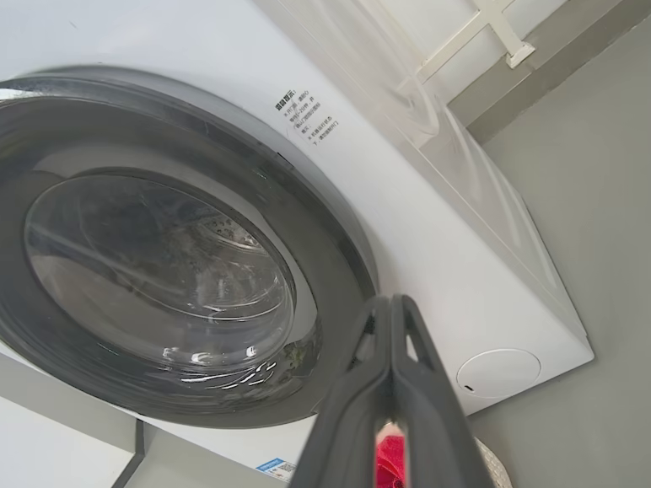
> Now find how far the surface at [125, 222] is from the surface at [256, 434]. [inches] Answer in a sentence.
It comes to 14.5 in.
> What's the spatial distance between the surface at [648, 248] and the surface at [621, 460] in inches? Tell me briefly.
Estimated: 11.1 in.
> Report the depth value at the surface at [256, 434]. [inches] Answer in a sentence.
Its depth is about 24.8 in.
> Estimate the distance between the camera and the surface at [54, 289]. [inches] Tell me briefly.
Roughly 19.8 in from the viewpoint.
